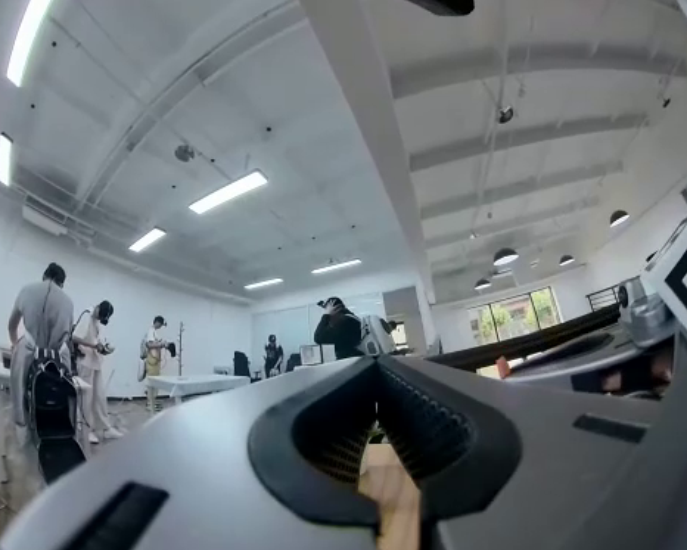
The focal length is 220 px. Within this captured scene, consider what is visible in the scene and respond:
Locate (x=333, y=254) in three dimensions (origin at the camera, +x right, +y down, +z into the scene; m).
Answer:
(-0.280, -0.586, 6.347)

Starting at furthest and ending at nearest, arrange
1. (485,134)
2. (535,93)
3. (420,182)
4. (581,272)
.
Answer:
(581,272) → (420,182) → (485,134) → (535,93)

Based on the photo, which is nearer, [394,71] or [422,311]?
[394,71]

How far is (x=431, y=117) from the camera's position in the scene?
2505 millimetres

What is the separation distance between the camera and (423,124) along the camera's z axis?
2.625 m

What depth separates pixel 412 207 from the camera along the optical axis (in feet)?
6.054

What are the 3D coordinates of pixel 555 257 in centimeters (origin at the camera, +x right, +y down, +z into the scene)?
(661.5, -40.4, 516.3)

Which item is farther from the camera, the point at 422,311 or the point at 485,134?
the point at 422,311

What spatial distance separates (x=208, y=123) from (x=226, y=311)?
558.7cm

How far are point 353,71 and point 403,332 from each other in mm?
5593

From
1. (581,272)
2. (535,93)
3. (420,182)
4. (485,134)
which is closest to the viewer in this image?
(535,93)

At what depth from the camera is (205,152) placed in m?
2.698

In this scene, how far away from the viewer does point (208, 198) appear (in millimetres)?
2478

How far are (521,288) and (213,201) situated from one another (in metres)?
7.708

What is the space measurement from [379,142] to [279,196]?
3101 millimetres

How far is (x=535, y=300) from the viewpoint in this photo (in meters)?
5.366

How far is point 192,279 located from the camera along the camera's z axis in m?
5.445

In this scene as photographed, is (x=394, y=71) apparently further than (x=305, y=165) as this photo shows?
No

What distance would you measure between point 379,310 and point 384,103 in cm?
530.6

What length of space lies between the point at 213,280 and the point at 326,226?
3.661 meters

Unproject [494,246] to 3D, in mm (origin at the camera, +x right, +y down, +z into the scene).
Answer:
(4447, -765, 5626)

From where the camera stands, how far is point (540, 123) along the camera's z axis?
2.281m

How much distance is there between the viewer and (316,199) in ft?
13.208
